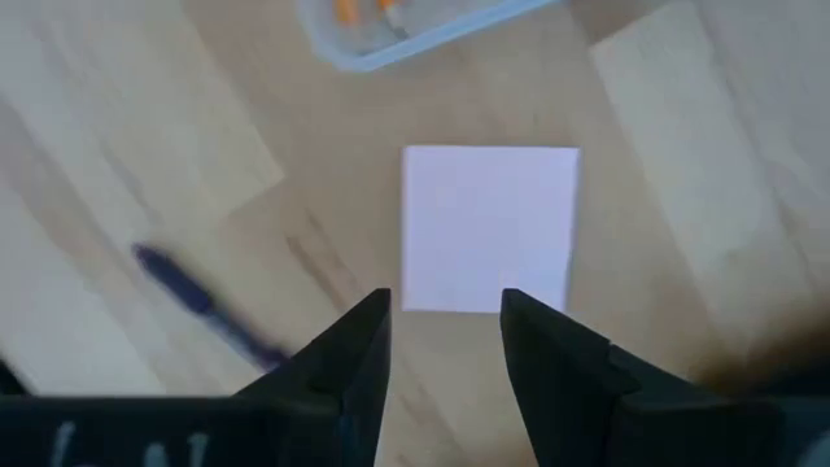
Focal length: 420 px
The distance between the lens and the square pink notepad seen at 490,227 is 19.2 centimeters.
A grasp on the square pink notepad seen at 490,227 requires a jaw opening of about 7.9 centimeters.
